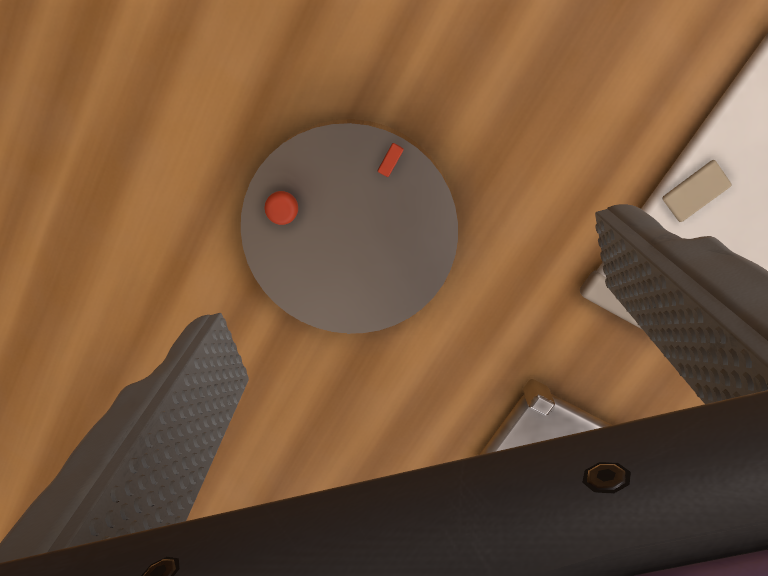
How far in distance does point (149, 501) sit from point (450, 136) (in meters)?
0.323

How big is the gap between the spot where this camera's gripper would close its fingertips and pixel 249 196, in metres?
0.240

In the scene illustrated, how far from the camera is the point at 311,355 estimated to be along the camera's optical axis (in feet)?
1.518

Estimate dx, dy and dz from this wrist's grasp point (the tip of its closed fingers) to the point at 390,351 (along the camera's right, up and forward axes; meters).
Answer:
(-0.003, -0.043, 0.274)

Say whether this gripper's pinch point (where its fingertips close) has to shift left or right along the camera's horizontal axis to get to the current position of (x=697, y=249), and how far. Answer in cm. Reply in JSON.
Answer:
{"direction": "right", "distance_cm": 5.8}

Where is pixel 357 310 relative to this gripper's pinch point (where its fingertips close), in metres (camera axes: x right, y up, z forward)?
(-0.026, -0.012, 0.239)

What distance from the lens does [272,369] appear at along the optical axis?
1.535 ft

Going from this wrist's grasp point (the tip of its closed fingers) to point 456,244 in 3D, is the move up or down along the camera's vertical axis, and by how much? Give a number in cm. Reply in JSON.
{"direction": "up", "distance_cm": 3.2}

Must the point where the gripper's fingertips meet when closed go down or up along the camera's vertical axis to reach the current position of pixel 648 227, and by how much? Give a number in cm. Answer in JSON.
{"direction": "up", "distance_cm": 1.8}

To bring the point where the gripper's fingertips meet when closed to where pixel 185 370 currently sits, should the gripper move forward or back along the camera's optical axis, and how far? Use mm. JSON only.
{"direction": "back", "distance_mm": 29}

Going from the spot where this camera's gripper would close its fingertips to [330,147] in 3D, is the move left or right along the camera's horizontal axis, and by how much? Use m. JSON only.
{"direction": "left", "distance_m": 0.041}

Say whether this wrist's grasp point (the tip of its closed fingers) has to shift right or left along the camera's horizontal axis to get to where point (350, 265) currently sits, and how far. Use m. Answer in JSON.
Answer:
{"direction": "left", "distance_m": 0.030}

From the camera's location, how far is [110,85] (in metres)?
0.397

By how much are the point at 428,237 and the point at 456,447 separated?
7.04 inches

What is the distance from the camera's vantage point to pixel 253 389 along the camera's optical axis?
47.5 cm

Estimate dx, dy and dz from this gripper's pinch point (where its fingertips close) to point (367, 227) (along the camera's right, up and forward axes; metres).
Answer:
(-0.019, 0.042, 0.218)

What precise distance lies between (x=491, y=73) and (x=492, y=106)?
0.020m

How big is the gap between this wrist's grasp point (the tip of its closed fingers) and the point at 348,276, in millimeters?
233

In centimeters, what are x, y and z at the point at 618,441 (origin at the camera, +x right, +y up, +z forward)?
(2.6, -1.7, 7.0)

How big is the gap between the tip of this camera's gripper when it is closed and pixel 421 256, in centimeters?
22.6
